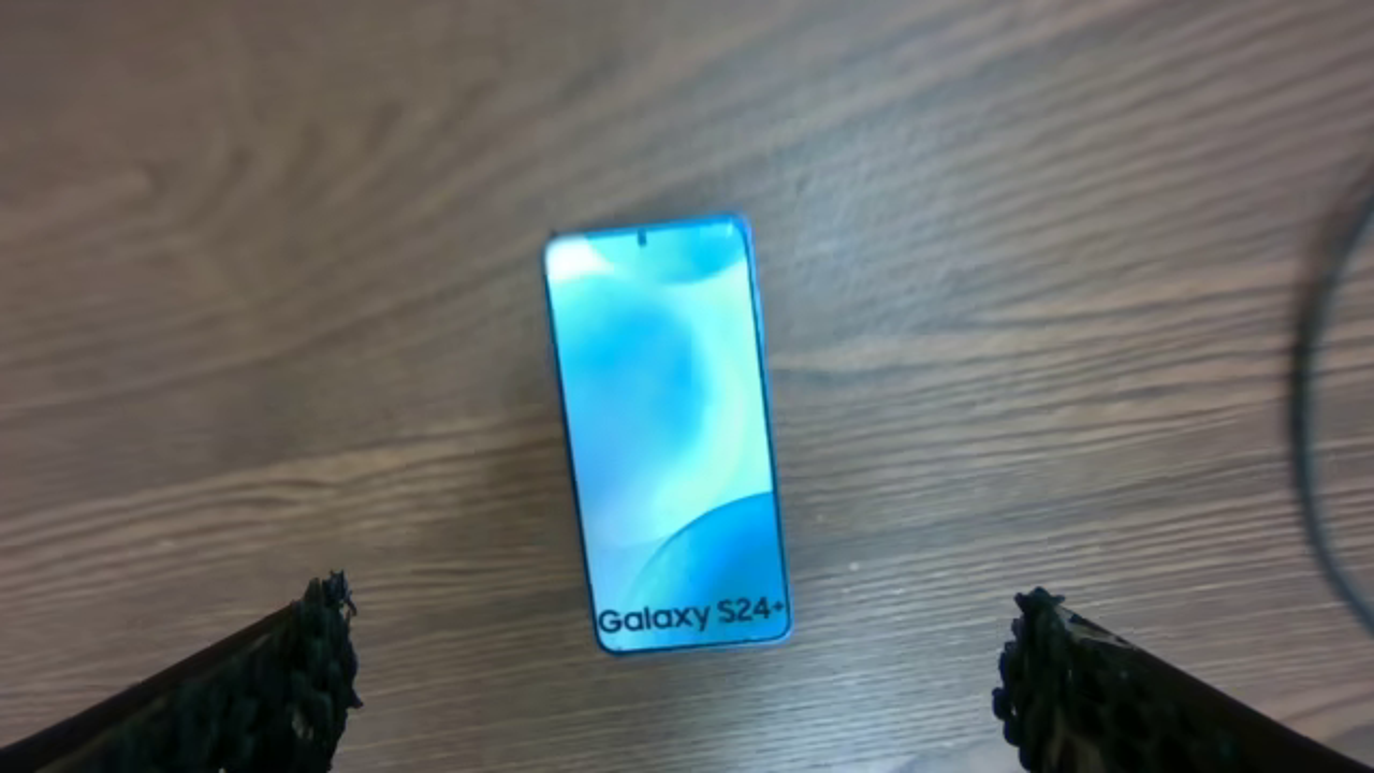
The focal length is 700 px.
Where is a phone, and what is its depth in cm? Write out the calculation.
Location: (655, 318)
Opposite edges: (644, 225), (695, 645)
Apparent size = sqrt((695 - 644)^2 + (645 - 225)^2) = 423 px
True size ≈ 15.6 cm
Distance from the camera = focal length * true size / apparent size = 700 * 15.6 / 423 = 25.8 cm
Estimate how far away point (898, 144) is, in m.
0.249
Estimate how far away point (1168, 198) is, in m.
0.245
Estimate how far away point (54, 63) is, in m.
0.264
